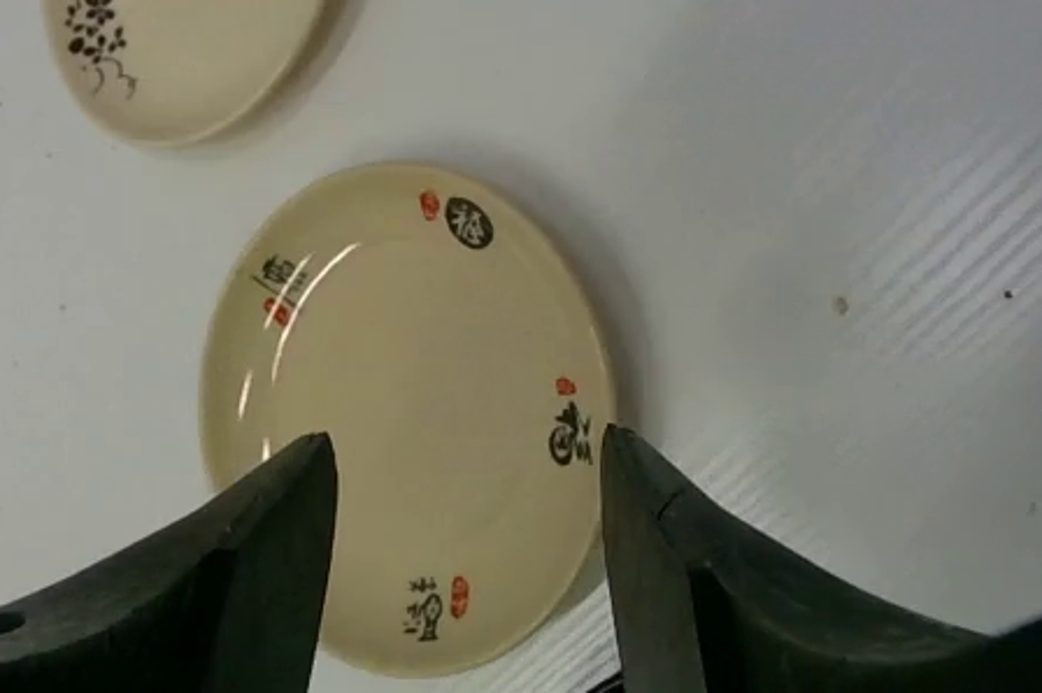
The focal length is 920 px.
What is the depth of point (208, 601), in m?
0.082
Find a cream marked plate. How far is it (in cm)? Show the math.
Position in the image: (415, 405)
Edges: (276, 211), (554, 613)
Size in the image = √((554 − 276)² + (613 − 211)²) = 489 px
True size ≈ 14.9 cm
Distance from the camera = focal length × true size / size in the image = 920 × 14.9 / 489 = 28.0 cm
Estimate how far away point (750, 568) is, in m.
0.089
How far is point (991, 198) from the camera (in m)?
0.203
